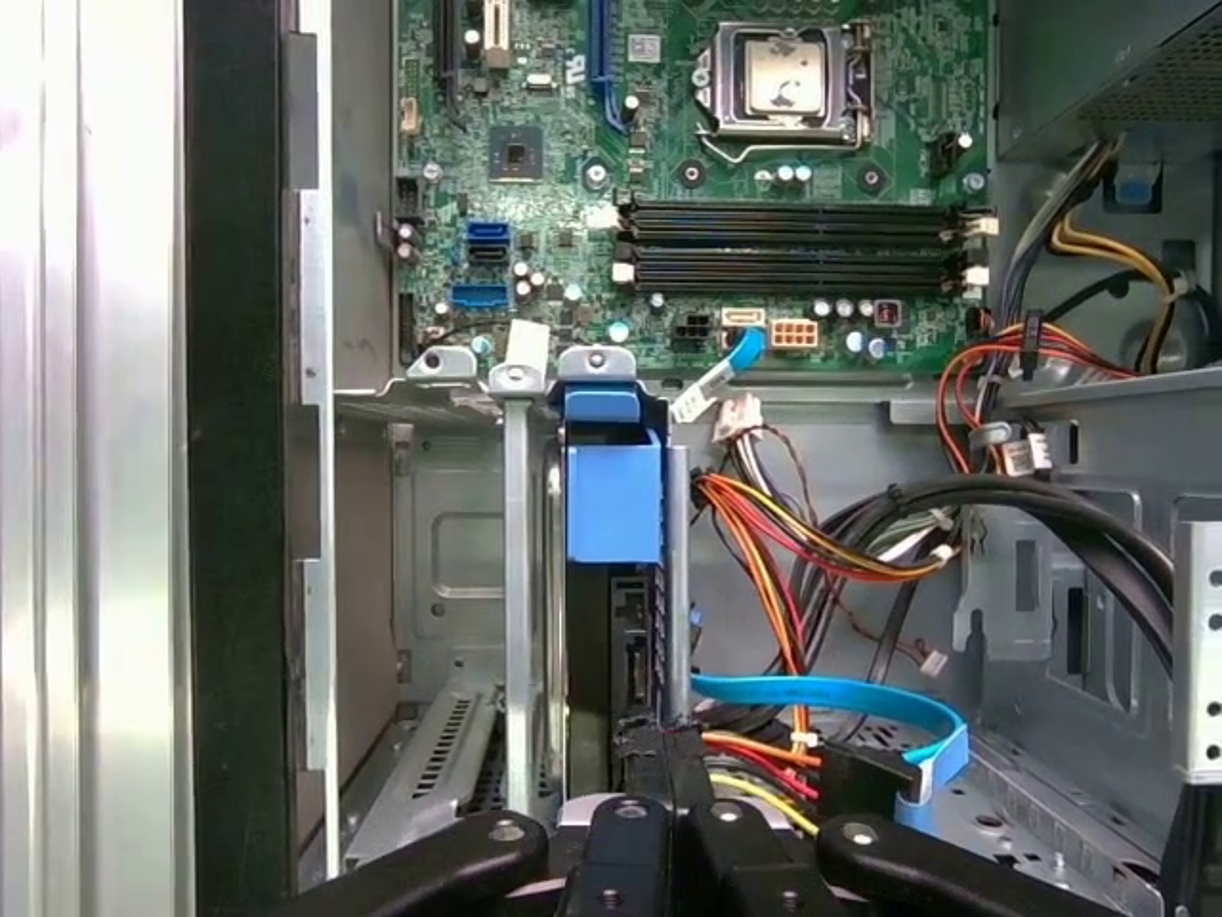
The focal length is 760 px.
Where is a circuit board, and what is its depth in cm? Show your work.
Pixel: (562, 115)
Edge pixels: (398, 186), (986, 186)
Size in pixels = 986 - 398 = 588 px
Physical size ≈ 24.6 cm
Distance = focal length × physical size / size in pixels = 760 × 24.6 / 588 = 31.8 cm
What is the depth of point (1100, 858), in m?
0.21
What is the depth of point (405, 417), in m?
0.29
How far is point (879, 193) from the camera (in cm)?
31.9
